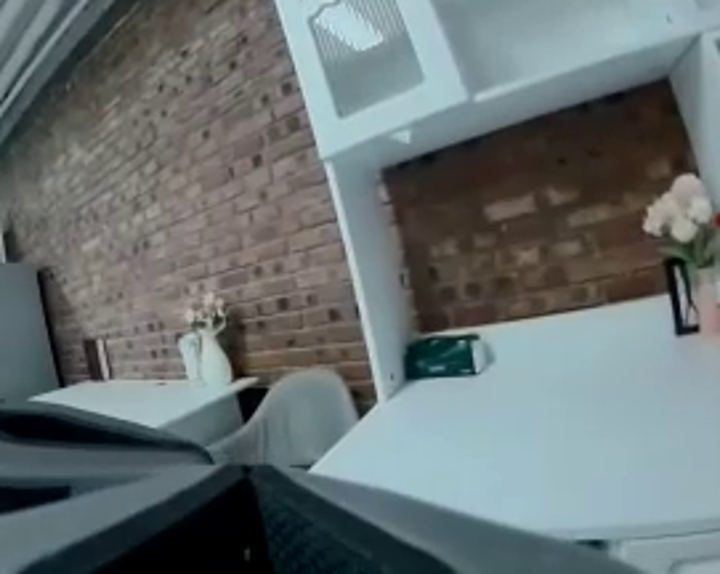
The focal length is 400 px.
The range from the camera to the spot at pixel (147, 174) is 1437 millimetres.
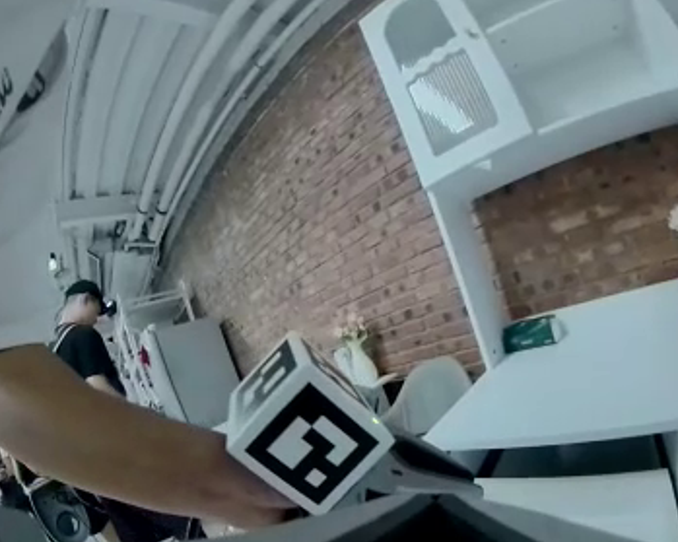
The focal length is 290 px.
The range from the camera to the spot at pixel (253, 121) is 1924 millimetres.
